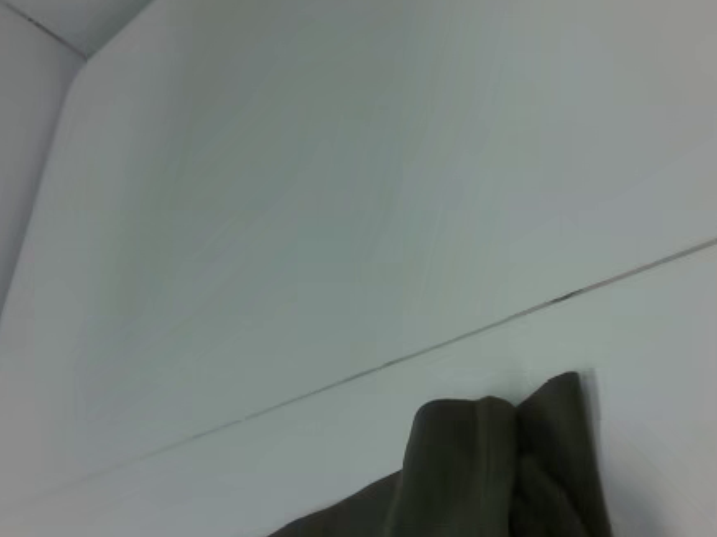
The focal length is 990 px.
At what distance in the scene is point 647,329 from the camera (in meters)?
0.426

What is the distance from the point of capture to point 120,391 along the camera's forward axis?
2.488ft

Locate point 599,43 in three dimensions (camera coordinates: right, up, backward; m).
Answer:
(0.125, 0.117, -0.534)

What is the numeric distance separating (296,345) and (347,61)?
9.17 inches

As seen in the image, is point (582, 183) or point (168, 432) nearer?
point (582, 183)

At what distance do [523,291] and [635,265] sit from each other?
60mm

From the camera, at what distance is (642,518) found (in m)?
0.387

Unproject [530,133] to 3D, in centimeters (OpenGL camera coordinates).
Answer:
(9.1, 7.2, -54.1)

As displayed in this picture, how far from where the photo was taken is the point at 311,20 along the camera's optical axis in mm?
806

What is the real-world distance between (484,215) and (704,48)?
0.133 metres

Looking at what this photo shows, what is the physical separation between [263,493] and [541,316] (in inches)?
7.84

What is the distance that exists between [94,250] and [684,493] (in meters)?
0.672

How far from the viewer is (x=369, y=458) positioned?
1.685 ft

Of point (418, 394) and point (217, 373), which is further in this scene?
point (217, 373)

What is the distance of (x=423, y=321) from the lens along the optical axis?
21.01 inches

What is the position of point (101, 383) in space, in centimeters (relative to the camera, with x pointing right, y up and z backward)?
(-20.7, -9.3, -79.2)

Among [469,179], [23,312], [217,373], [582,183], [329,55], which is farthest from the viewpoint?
[23,312]

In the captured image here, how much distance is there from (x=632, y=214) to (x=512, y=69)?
0.152m

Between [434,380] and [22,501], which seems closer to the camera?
[434,380]

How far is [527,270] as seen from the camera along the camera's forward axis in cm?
49.4

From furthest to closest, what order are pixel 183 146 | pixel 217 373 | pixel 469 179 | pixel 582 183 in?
1. pixel 183 146
2. pixel 217 373
3. pixel 469 179
4. pixel 582 183

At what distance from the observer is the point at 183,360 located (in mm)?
706

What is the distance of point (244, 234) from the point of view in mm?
725
